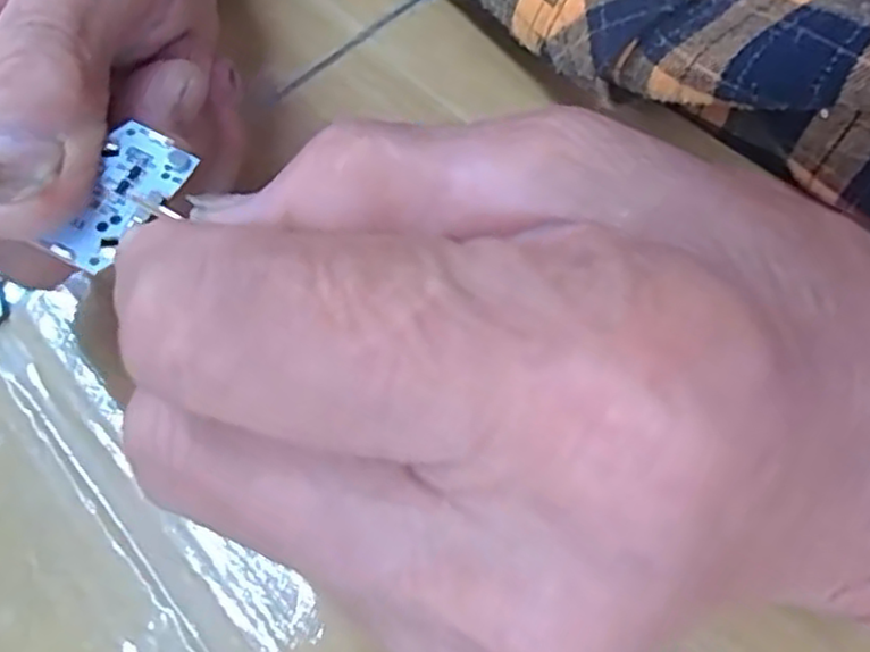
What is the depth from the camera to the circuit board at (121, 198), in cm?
13.5
